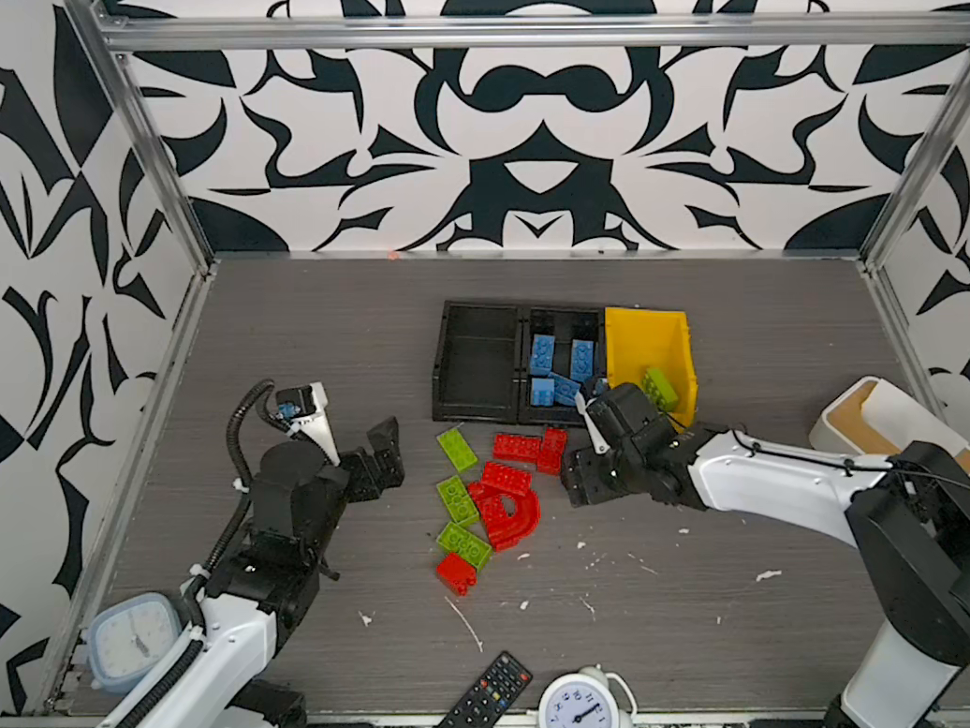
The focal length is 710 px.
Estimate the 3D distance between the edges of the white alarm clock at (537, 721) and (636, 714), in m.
0.112
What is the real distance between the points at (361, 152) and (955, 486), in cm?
91.7
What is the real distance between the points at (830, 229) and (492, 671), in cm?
92.8
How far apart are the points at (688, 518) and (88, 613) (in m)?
0.781
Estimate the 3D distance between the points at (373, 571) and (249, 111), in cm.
69.3
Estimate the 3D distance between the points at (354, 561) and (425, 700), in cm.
19.0
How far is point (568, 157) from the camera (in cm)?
113.7
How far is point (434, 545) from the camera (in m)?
0.901
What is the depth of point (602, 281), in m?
1.246
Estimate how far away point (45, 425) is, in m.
0.871
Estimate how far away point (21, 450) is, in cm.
83.1
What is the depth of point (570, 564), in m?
0.902
